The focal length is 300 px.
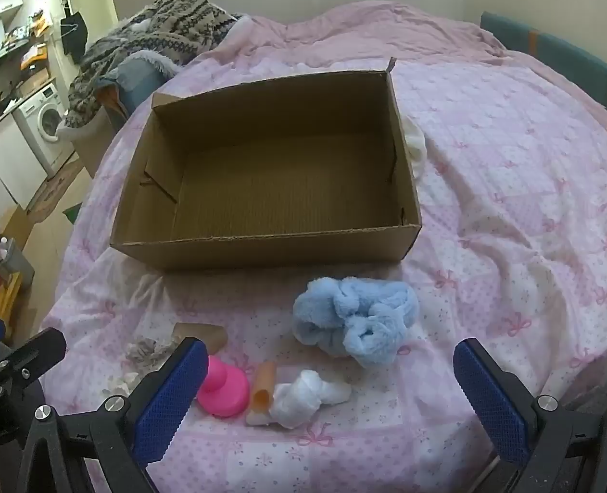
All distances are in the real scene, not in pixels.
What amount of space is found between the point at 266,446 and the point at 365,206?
0.25 m

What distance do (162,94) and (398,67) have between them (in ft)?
2.26

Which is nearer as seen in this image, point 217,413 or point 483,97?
point 217,413

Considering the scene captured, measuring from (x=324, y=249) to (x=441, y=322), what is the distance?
0.385ft

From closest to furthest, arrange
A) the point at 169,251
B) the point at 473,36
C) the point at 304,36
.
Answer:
the point at 169,251, the point at 473,36, the point at 304,36

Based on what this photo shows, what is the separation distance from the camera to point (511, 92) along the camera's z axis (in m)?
0.56

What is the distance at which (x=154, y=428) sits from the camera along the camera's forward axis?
65 millimetres

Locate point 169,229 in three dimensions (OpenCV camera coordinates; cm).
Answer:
(-17.0, -2.2, 34.7)

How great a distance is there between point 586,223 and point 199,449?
46.5cm

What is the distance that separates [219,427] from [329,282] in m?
0.14

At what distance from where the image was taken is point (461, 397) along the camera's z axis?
0.17m

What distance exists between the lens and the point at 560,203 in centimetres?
27.4

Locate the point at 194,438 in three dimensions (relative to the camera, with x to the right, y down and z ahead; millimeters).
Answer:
(-88, 145, 182)

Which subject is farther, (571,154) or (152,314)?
(571,154)

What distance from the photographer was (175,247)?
0.24 meters

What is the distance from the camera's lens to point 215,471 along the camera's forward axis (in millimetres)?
158

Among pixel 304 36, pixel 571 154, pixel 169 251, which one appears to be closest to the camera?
pixel 169 251

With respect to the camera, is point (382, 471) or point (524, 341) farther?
point (524, 341)

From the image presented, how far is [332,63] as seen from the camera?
84.7 cm

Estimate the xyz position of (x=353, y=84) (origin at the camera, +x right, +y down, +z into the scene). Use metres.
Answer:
(0.050, -0.174, 0.280)

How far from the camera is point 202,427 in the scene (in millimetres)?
192

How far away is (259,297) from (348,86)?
0.24 metres

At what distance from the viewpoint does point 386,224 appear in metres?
0.31
